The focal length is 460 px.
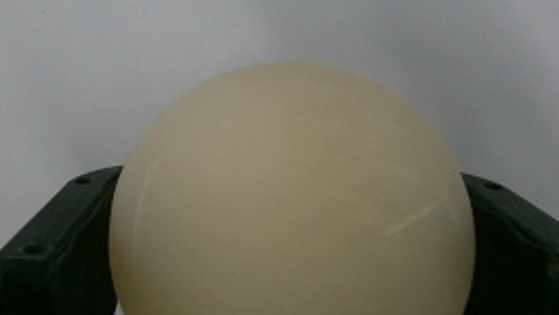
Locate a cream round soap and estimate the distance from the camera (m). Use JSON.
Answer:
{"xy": [293, 234], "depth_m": 0.070}

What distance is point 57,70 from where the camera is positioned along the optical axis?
0.346 ft

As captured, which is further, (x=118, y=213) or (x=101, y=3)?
(x=101, y=3)

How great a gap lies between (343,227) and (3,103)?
0.09 meters

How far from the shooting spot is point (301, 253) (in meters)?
0.07

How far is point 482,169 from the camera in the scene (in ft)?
0.40

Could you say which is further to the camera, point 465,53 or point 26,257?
point 465,53

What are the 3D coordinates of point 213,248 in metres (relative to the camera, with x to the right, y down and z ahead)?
(-0.010, 0.014, 0.070)

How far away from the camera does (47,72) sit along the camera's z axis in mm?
105

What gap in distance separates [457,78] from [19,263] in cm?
10.8

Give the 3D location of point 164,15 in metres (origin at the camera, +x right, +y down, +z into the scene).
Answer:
(-0.028, -0.034, 0.109)

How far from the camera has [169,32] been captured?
0.11 metres

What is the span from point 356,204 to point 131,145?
6.0 cm

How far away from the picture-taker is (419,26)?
0.12m

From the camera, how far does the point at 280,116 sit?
2.86 inches

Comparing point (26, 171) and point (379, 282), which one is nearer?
point (379, 282)

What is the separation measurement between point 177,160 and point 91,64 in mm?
50

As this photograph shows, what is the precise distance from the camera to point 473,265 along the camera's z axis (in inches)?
3.45
